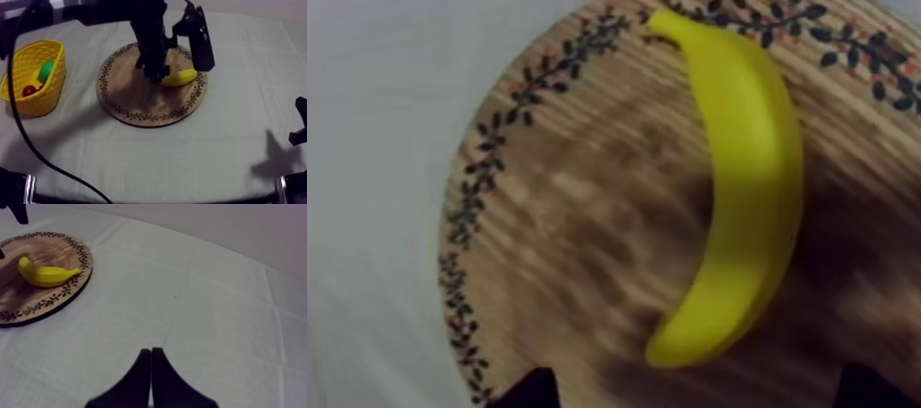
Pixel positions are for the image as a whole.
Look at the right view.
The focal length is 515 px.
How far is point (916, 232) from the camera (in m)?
0.198
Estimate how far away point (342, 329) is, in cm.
36.7
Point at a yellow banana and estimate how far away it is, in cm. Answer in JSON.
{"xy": [738, 185], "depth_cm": 19.6}
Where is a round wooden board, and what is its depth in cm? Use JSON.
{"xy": [573, 252], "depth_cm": 26.3}
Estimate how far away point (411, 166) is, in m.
0.310
